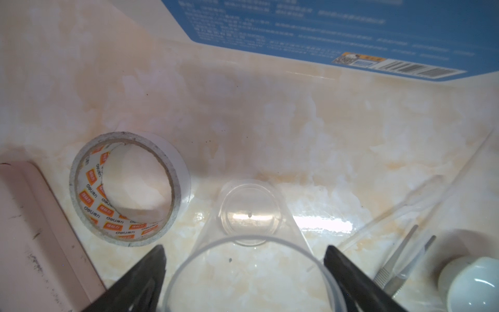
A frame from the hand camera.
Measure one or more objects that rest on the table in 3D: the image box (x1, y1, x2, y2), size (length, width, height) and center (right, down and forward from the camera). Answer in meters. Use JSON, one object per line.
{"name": "white tape roll", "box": [69, 132, 191, 246], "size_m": [0.092, 0.086, 0.024], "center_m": [-0.097, 0.025, 0.147]}

